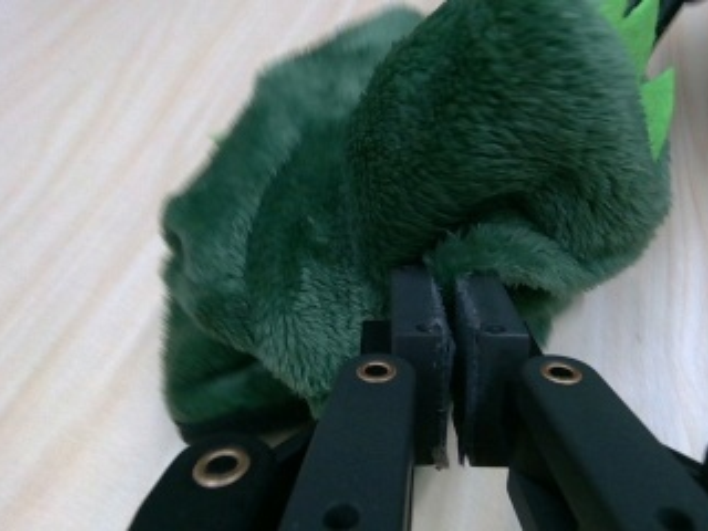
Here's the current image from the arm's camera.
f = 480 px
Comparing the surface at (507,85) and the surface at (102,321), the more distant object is the surface at (102,321).
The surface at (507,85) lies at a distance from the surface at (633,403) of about 11.4 centimeters.
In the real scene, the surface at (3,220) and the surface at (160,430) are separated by 12.7 centimeters, point to point.
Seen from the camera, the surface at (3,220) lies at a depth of 21.5 centimeters.
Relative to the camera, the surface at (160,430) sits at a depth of 15.5 centimeters.
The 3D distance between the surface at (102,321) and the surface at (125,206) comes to 5.6 centimeters.
